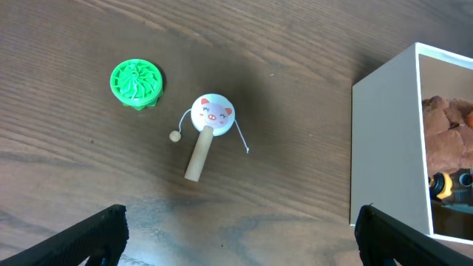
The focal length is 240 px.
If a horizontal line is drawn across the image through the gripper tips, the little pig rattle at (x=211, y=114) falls above it.
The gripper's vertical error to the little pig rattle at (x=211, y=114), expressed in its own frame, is 2.7 centimeters down.
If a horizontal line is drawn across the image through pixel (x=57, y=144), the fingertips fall below it.
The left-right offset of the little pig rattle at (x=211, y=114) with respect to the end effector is 3.0 centimeters to the left.
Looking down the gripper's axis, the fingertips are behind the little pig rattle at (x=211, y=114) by 18.1 centimeters.
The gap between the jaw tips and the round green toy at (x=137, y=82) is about 20.2 centimeters.
